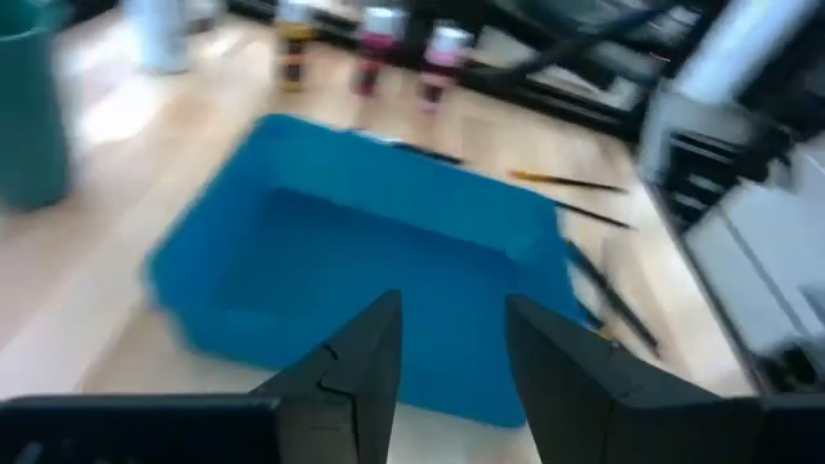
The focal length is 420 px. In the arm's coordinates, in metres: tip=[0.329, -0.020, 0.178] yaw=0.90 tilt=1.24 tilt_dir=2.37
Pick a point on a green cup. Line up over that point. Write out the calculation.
Green cup: at (35, 174)
Spot straight below the gripper: below the image
Error right in the image: about -0.234 m
Error up in the image: about 0.160 m
Image right, in the arm's axes = (cos(yaw), sin(yaw)) = (cos(0.90), sin(0.90)) = (0.622, 0.783)
Image up, in the arm's axes = (-sin(yaw), cos(yaw)) = (-0.783, 0.622)
Move = error right * image right + error up * image up = -0.234 * (0.622, 0.783) + 0.160 * (-0.783, 0.622) = (-0.271, -0.084) m
New position = tip + move = (0.329, -0.020) + (-0.271, -0.084) = (0.058, -0.104) m
Length of the move = sqrt((-0.271)^2 + (-0.084)^2) = 0.284 m
Lined up to begin with (within 0.02 m)? 0.284 >= 0.02, so no
